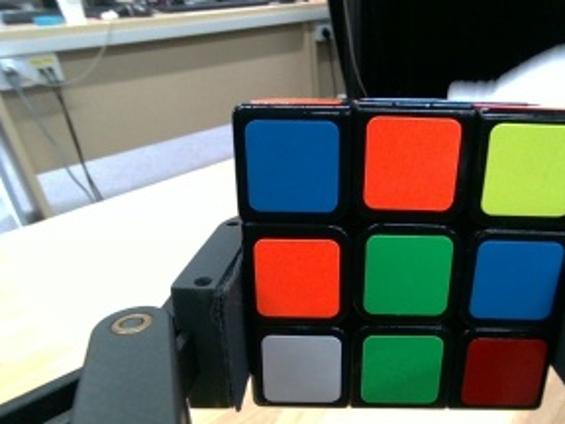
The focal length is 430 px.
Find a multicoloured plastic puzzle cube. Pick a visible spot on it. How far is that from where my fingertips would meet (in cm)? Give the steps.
Where the fingertips would meet: pixel (384, 243), depth ≈ 11.2 cm
Multicoloured plastic puzzle cube: pixel (407, 254), depth ≈ 8.1 cm
Ahead = object depth - fingertip depth = 8.1 - 11.2 = -3.1 cm
Right of the fingertips ≈ 0.2 cm
Down from the fingertips ≈ 0.2 cm
Distance = √(ahead² + right² + down²) = √((-3.1)² + 0.2² + 0.2²) = 3.1 cm
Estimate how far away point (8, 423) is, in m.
0.061
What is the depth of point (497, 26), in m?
1.164
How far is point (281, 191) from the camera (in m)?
0.079
